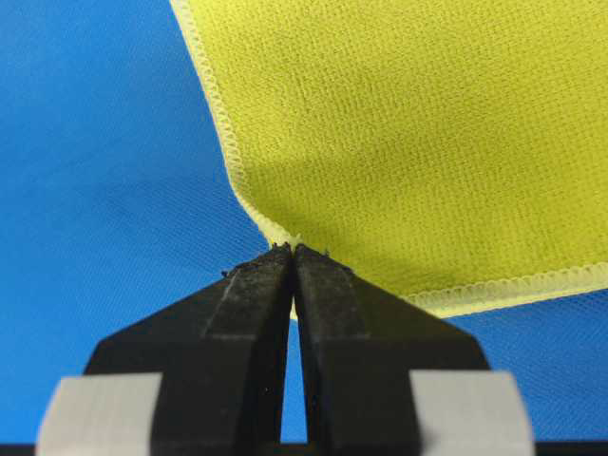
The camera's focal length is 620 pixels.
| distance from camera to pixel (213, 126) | 20.0 cm |
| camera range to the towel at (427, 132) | 18.1 cm |
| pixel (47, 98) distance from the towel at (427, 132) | 13.5 cm |
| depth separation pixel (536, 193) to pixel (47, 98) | 4.4 cm |
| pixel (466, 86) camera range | 18.0 cm |
